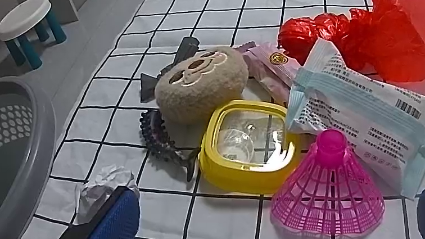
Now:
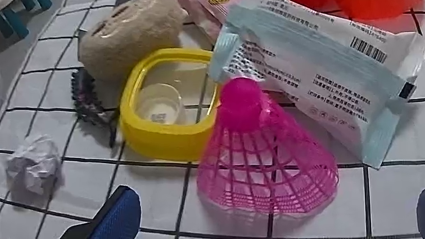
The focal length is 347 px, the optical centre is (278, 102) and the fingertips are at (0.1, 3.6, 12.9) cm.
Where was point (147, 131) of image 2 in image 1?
[229, 168]
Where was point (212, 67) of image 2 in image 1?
[286, 118]
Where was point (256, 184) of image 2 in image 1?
[324, 211]
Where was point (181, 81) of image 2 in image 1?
[252, 128]
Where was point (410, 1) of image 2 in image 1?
out of view
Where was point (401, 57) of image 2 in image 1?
out of view
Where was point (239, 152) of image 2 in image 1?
[308, 186]
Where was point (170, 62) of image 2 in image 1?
[239, 111]
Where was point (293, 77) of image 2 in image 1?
[353, 129]
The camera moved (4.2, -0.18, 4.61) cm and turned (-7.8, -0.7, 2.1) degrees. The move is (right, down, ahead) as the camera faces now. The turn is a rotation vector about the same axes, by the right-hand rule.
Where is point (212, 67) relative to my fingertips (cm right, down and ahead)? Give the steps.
Same point in image 1: (286, 118)
Lens distortion: small
Corrected for the turn = (286, 118) rotated by (7.8, 0.7, -2.1) degrees = (290, 70)
Shift in x = 290 - 212 = 78 px
Pixels from centre = 290 - 278 = 12 px
Depth = (focal length · move right - pixels from centre · move ahead) / shift = (347 · 4.2 - 12 · 4.61) / 78 = (1457.4 - 55.32) / 78 = 1402.08 / 78 = 18.0 cm
Right of the camera = (x - centre x) · depth / focal length = (212 - 278) · 18.0 / 347 = -3.4 cm
Down from the camera = (y - centre y) · depth / focal length = (67 - 102) · 18.0 / 347 = -1.8 cm
From the fingertips = (right, down, depth) - fingertips = (-3.4, -1.8, 18.0) - (0.1, 3.6, 12.9) = (-3.5, -5.4, 5.1) cm
Is that point where the fingertips would close? no
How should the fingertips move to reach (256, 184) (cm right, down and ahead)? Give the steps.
Same point in image 1: (324, 211)
Lens distortion: small
Corrected for the turn = (324, 211) rotated by (7.8, 0.7, -2.1) degrees = (330, 159)
Shift in x = 330 - 256 = 74 px
Pixels from centre = 330 - 278 = 52 px
Depth = (focal length · move right - pixels from centre · move ahead) / shift = (347 · 4.2 - 52 · 4.61) / 74 = (1457.4 - 239.72) / 74 = 1217.68 / 74 = 16.5 cm
Right of the camera = (x - centre x) · depth / focal length = (256 - 278) · 16.5 / 347 = -1.0 cm
Down from the camera = (y - centre y) · depth / focal length = (184 - 102) · 16.5 / 347 = 3.9 cm
From the fingertips = (right, down, depth) - fingertips = (-1.0, 3.9, 16.5) - (0.1, 3.6, 12.9) = (-1.1, 0.3, 3.6) cm
Is that point where the fingertips would close? no
